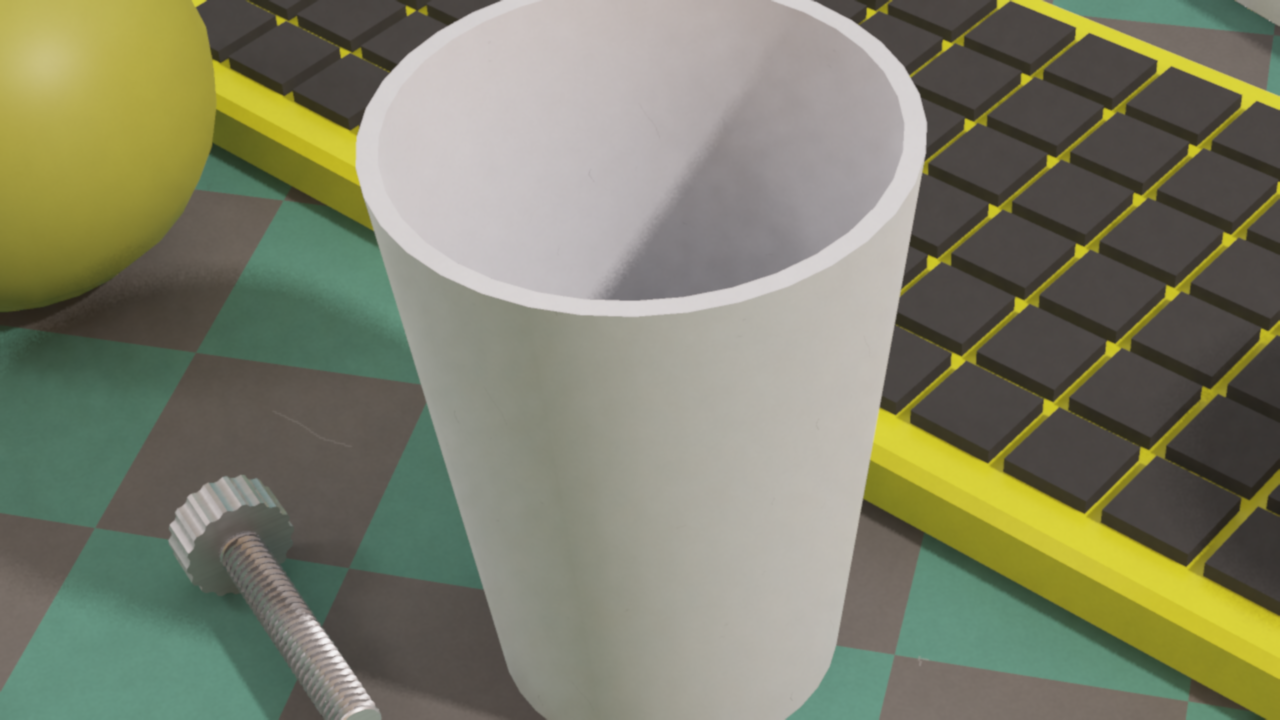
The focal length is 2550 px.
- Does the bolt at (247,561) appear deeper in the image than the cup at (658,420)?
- yes
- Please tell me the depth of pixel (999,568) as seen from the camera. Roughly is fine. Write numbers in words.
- four hundred nineteen millimetres
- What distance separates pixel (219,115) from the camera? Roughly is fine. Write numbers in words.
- five hundred twelve millimetres
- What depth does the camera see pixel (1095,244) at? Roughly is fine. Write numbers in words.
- four hundred sixty-three millimetres
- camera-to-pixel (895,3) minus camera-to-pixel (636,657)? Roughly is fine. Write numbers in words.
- one hundred forty-two millimetres
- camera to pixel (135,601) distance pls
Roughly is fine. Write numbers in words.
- four hundred twenty-seven millimetres
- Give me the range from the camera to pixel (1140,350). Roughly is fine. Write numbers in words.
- four hundred thirty-nine millimetres
